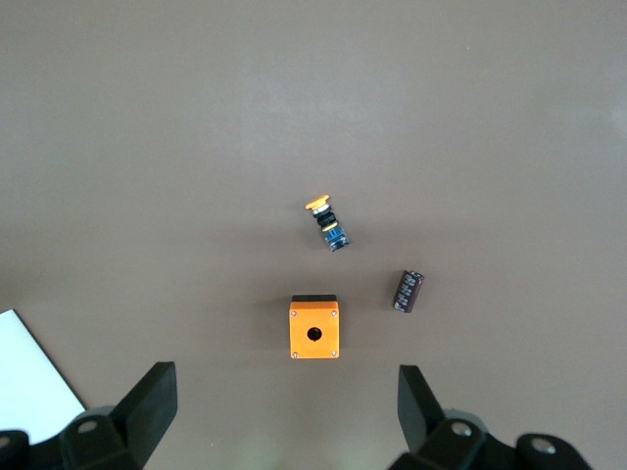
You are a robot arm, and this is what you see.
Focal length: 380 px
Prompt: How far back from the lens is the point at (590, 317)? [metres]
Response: Depth: 0.618 metres.

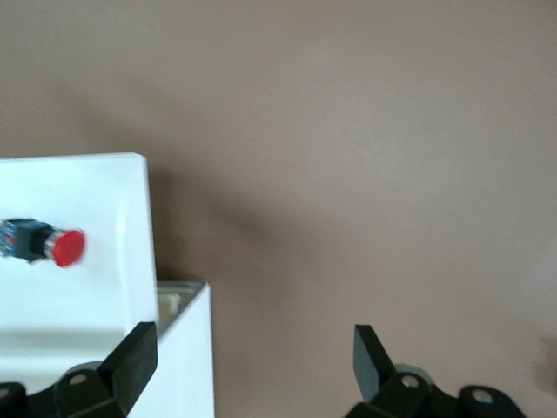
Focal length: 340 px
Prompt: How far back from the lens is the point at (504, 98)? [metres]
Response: Depth: 0.430 metres.

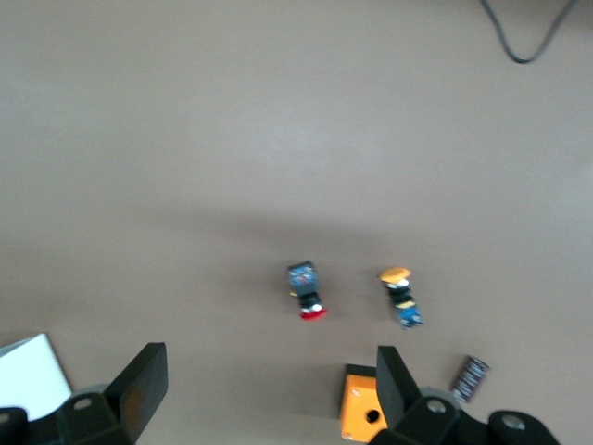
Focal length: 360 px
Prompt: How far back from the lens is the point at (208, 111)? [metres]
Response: Depth: 0.491 metres.

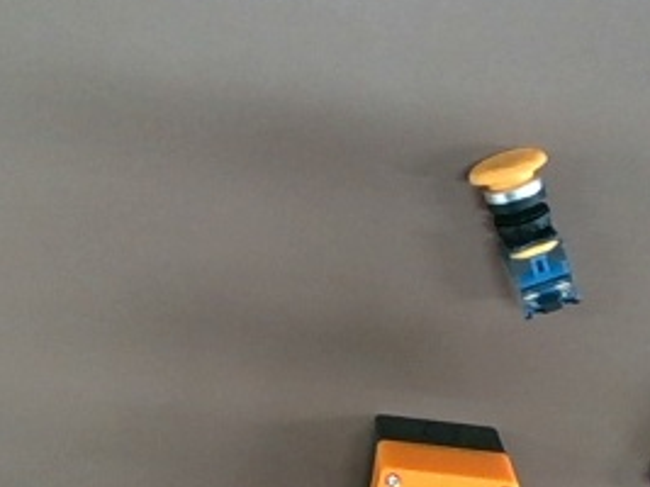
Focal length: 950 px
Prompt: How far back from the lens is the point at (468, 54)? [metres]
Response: Depth: 0.473 metres.

